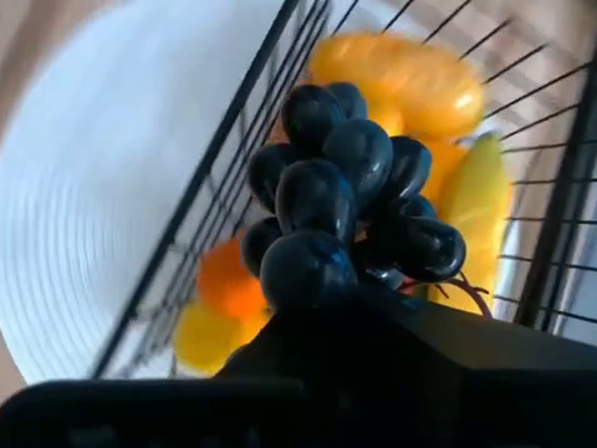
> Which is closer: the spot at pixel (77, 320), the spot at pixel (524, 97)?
The spot at pixel (77, 320), it seems.
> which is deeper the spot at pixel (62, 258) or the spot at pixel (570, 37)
Looks like the spot at pixel (570, 37).
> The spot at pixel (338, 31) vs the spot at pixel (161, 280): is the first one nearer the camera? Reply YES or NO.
NO
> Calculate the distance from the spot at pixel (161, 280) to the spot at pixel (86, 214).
About 6.3 centimetres.
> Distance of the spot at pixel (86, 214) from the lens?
The spot at pixel (86, 214) sits about 25.2 centimetres away.
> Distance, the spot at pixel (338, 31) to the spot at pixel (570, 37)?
Looks like 22.5 centimetres.
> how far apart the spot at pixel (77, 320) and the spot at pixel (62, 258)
My estimate is 4.0 centimetres.
